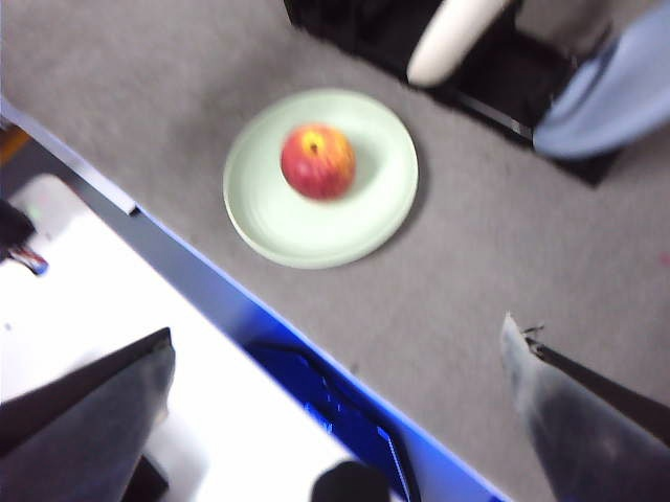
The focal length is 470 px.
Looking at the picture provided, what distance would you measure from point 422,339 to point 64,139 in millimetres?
476

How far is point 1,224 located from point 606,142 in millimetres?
567

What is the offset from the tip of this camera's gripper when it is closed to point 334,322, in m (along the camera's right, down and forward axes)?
(-0.008, 0.044, 0.313)

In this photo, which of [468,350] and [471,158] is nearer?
[468,350]

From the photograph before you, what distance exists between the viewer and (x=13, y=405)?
0.084 metres

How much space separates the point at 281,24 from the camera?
0.579 metres

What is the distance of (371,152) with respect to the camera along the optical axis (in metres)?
0.500

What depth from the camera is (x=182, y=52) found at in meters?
0.585

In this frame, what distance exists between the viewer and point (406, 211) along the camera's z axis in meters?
0.471

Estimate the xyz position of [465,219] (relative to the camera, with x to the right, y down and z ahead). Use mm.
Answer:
(119, -30, 461)

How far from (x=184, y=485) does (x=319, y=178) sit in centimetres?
29.7

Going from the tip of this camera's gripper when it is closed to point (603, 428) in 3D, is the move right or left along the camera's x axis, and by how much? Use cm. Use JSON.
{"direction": "right", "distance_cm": 5.0}

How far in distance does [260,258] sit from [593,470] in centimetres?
41.0

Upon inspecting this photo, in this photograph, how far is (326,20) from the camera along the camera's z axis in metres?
0.532

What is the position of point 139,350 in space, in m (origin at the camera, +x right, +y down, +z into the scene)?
(-0.047, 0.023, 0.109)

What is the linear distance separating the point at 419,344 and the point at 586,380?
1.092 ft

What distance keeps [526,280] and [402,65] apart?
0.852ft

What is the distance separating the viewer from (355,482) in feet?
0.827

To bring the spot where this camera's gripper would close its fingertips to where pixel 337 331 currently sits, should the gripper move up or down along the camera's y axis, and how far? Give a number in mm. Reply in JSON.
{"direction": "down", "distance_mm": 51}

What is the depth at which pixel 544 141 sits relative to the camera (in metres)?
0.423

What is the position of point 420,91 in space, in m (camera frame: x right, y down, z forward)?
(0.084, -0.173, 0.517)

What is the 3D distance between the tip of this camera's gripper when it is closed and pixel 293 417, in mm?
316

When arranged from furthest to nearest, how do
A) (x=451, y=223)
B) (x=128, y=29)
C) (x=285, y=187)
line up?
(x=128, y=29) > (x=285, y=187) > (x=451, y=223)

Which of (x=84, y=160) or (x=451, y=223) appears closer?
(x=451, y=223)

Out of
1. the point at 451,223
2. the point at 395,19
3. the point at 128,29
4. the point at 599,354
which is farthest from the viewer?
the point at 128,29

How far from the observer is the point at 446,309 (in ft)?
1.428

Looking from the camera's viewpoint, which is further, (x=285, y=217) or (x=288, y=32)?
(x=288, y=32)
